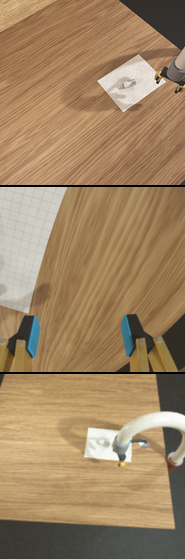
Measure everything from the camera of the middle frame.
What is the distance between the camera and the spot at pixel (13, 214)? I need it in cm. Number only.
18.8

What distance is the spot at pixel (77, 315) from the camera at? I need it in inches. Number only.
12.9

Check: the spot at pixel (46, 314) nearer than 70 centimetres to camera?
yes

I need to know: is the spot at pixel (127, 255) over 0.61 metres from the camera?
no

